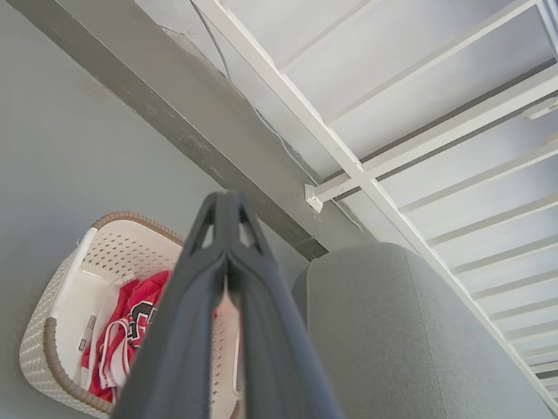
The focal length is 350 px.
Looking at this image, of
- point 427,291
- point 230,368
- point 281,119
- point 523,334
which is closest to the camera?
point 230,368

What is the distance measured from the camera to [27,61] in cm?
55.3

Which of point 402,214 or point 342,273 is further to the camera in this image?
point 402,214

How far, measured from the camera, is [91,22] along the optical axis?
2.063 ft

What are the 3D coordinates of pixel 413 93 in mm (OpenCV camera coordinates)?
(410, -359, 1145)

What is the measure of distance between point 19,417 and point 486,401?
2.265 feet

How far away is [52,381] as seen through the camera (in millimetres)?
316

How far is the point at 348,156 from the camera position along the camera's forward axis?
1.003 m

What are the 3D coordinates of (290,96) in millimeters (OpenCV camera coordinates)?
(28, -278, 865)

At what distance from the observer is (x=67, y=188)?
0.535 m

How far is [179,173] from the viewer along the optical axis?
2.575 ft

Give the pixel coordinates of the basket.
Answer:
(68, 309)

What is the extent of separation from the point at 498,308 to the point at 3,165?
5.513 feet

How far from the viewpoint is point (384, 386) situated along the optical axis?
0.602 m

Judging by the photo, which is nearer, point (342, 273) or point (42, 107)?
point (42, 107)

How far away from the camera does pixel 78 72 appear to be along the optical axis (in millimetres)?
646

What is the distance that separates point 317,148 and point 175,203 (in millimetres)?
643

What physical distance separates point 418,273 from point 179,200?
19.73 inches
